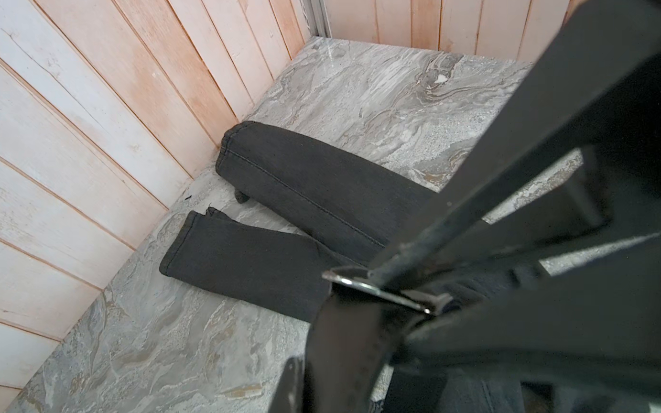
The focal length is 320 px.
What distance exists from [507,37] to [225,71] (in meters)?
0.478

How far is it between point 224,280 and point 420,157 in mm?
314

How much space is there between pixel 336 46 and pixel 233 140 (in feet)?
1.012

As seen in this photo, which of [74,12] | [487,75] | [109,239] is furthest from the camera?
[487,75]

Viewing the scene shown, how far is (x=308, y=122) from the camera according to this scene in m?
0.554

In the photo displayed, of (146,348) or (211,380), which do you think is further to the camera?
(146,348)

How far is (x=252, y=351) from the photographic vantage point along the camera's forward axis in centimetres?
38.2

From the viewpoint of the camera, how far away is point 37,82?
0.332 m

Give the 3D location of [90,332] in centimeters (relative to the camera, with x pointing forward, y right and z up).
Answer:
(43.9, -33.3, -16.3)

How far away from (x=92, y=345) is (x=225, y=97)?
398mm

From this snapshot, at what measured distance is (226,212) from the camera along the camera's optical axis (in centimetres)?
48.9

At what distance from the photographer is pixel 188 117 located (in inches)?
19.59

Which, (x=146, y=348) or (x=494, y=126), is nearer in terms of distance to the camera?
(x=494, y=126)

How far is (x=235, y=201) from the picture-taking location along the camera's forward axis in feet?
1.626

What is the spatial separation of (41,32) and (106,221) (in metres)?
0.230

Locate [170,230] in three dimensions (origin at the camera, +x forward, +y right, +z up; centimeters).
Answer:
(49.7, -25.3, -3.4)

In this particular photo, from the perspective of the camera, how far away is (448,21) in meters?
0.562

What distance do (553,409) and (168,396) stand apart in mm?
389

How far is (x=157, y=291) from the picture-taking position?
1.470 feet

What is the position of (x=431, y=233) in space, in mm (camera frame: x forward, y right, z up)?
(75, 23, -6)

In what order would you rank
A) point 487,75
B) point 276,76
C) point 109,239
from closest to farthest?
1. point 109,239
2. point 487,75
3. point 276,76

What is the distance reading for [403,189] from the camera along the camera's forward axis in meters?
0.431
